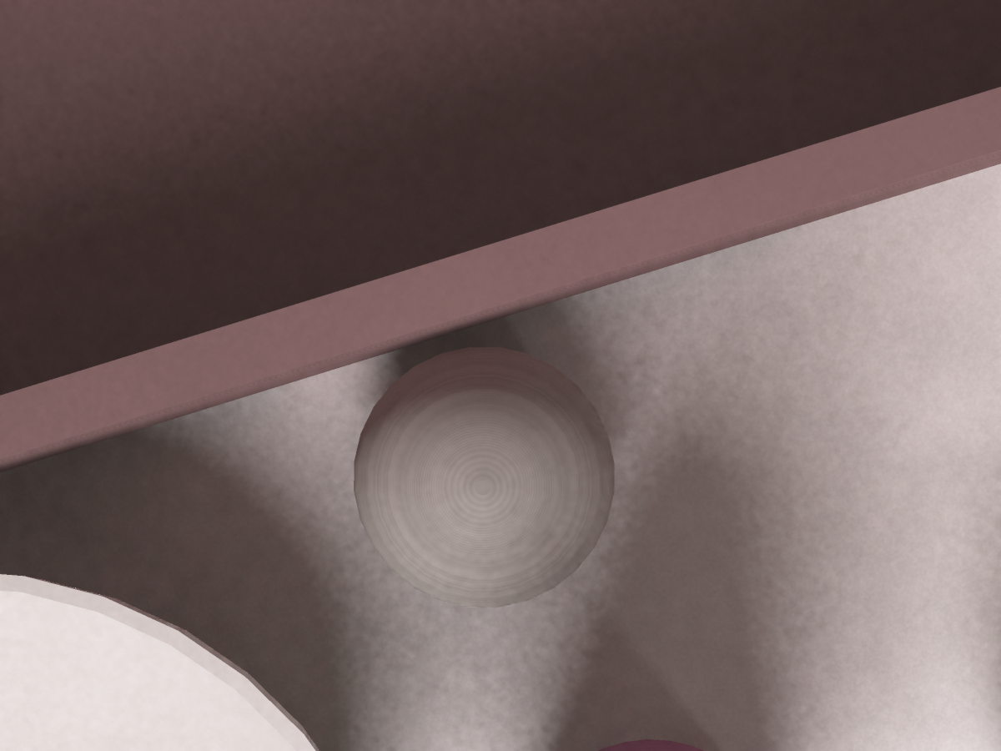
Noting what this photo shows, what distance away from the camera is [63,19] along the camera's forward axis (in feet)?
1.018

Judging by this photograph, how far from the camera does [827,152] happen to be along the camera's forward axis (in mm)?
239

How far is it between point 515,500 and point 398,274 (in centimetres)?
5.1

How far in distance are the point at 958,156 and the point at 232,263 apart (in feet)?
0.510

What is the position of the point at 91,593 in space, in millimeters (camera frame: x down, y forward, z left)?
(40, 257, 75)

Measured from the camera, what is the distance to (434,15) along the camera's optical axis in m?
0.310

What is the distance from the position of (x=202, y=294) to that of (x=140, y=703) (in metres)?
0.089

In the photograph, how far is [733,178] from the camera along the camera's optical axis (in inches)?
9.40

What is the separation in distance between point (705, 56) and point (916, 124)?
8.1 cm

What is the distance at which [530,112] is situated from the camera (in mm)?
310

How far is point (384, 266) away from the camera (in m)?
0.311

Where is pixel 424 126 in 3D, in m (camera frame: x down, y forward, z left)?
(-0.055, 0.310, 0.017)

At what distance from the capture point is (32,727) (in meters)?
0.309

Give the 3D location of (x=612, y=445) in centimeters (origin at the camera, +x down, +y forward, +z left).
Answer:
(1.6, 31.4, -2.5)

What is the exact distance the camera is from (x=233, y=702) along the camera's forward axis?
0.932ft

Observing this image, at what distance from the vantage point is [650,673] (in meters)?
0.315

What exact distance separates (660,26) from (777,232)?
52 mm

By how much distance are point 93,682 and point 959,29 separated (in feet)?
0.776
